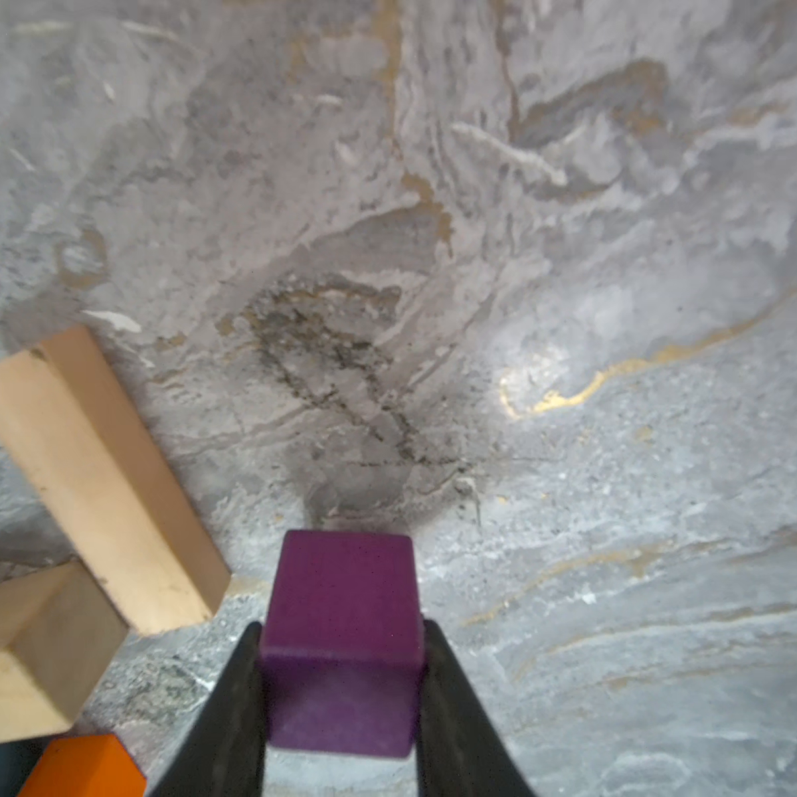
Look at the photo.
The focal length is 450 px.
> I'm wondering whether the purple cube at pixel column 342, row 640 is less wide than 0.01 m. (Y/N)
N
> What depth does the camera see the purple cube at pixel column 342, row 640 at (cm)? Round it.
approximately 8 cm
